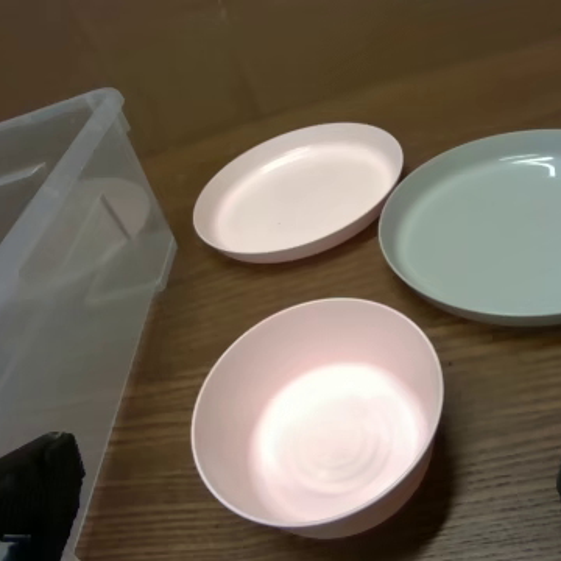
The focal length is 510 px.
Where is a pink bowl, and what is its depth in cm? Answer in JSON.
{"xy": [320, 407], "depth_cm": 28.2}
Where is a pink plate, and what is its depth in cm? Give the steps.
Pixel: (298, 194)
Endpoints: (200, 236), (401, 150)
Size in the image = sqrt((401 - 200)**2 + (236 - 150)**2) = 219 px
Physical size ~ 18.6 cm
Distance from the camera = focal length * physical size / size in the image = 510 * 18.6 / 219 = 43.3 cm
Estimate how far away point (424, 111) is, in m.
0.505
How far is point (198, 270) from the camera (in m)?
0.417
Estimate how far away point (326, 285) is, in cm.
35.6
